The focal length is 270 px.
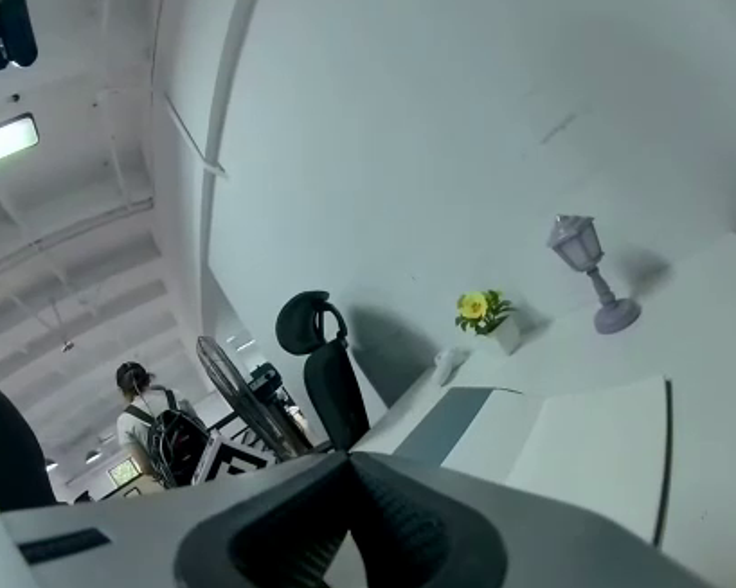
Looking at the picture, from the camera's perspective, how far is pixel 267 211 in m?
1.09

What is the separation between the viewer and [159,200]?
2.18 meters

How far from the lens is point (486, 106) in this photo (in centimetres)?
44.3

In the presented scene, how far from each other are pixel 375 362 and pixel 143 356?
5.25 meters

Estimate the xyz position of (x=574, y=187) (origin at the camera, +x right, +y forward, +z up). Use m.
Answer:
(0.363, 0.402, 0.190)

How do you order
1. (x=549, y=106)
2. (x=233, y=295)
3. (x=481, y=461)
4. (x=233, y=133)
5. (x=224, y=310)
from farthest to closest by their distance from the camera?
1. (x=224, y=310)
2. (x=233, y=295)
3. (x=233, y=133)
4. (x=549, y=106)
5. (x=481, y=461)

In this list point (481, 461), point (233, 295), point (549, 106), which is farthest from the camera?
point (233, 295)

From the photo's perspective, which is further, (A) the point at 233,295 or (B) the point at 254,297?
(A) the point at 233,295

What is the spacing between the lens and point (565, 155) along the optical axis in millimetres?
392

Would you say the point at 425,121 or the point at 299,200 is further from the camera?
the point at 299,200

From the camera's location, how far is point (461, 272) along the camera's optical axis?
62.3 cm

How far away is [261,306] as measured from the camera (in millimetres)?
1522

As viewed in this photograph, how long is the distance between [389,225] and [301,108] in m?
0.47

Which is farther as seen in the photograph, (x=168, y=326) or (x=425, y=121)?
(x=168, y=326)

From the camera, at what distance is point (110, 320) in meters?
3.15

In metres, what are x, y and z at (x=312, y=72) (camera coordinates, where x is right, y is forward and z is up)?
(-0.152, 0.653, 0.635)

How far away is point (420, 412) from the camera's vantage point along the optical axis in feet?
1.81

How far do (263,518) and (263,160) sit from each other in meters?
1.14

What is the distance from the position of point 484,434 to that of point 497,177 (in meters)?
0.46

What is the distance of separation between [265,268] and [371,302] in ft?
2.26

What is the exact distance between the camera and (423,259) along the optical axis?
68.3 cm

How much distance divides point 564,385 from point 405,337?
0.54 meters

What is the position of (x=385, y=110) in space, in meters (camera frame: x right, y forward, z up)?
(0.045, 0.578, 0.433)
